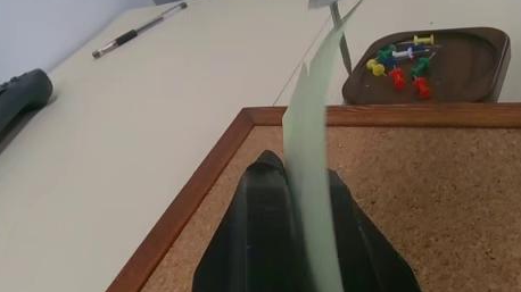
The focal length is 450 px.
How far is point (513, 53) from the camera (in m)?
0.274
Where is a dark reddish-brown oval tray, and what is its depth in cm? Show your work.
Location: (468, 68)
Edges: (356, 67), (508, 64)
Size in pixels = √((508 − 356)² + (67 − 64)²) = 152 px
Physical size ≈ 9.2 cm
Distance from the camera = focal length × physical size / size in pixels = 450 × 9.2 / 152 = 27.2 cm
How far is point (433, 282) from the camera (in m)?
0.163
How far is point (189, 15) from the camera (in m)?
0.602
